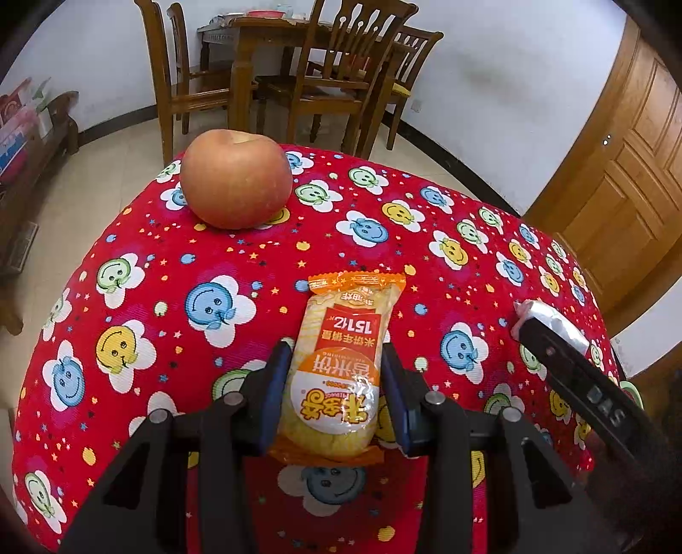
Seen from the camera, the spot at pixel (282, 123) lies at a depth of 138.7 cm.
The distance from the camera to the spot at pixel (495, 238) is 23.0 cm.
Along the camera's viewing axis, the spot at pixel (358, 305) is 12.1 cm out.
The camera is separated from the spot at pixel (339, 367) by 9.9 cm.
